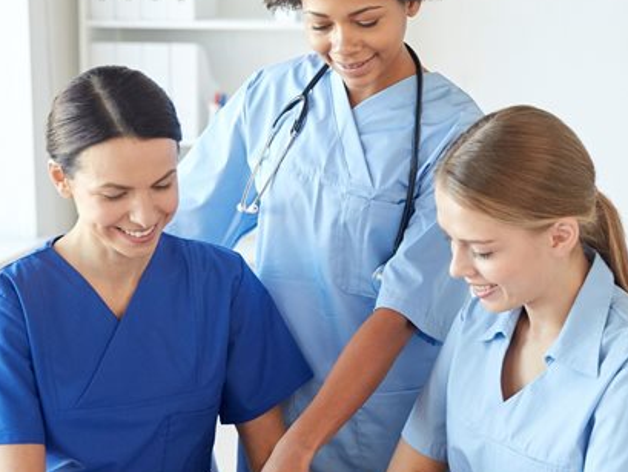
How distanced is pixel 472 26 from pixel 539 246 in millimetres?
2344

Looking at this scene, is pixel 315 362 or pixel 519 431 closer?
pixel 519 431

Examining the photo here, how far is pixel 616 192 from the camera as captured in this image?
381 centimetres

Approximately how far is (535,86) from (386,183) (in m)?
2.06

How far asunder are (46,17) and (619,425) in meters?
2.60

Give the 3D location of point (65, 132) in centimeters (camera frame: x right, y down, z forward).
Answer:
(-31, -13, 170)

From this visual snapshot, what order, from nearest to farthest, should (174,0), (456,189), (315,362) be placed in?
(456,189)
(315,362)
(174,0)

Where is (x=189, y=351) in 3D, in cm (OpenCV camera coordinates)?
(-16, 15, 179)

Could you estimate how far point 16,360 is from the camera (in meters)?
1.69

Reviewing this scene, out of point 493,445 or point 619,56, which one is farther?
point 619,56

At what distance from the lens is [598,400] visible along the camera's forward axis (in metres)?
1.52

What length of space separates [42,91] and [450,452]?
2.30 m

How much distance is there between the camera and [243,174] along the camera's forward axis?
2.05 meters

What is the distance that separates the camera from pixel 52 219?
3.84m

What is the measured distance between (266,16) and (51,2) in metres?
0.61

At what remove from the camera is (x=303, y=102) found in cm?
197

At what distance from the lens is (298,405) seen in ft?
6.31

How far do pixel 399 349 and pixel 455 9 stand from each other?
2.19 meters

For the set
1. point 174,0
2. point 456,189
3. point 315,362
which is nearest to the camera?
point 456,189

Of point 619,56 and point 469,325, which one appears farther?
point 619,56

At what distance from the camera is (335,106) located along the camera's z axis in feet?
6.39

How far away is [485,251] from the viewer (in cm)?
159

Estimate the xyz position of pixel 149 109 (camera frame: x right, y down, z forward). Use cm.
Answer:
(-21, -16, 170)
